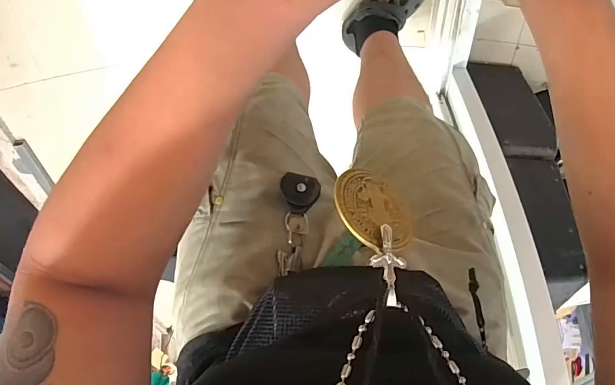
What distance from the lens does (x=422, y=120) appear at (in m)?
0.591

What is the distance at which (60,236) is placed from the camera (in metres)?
0.226

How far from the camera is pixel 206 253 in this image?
1.482 feet

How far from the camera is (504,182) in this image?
0.759 metres

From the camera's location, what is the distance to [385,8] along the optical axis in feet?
2.788

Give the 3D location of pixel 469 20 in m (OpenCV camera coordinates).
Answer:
(0.386, -0.424, 0.901)

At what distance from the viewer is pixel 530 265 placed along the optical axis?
0.639 m

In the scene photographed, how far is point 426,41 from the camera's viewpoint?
38.62 inches

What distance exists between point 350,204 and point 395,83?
1.962 ft

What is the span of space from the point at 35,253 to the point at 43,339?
6.5cm

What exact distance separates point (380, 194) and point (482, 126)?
76.5 cm

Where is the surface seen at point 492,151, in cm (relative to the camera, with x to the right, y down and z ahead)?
(38.0, -8.8, 80.4)

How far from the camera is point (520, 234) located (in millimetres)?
672

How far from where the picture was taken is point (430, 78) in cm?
103.4

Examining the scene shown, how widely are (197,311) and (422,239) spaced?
0.869 feet

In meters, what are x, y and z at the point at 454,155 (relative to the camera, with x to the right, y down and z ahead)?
(0.204, -0.053, 0.557)
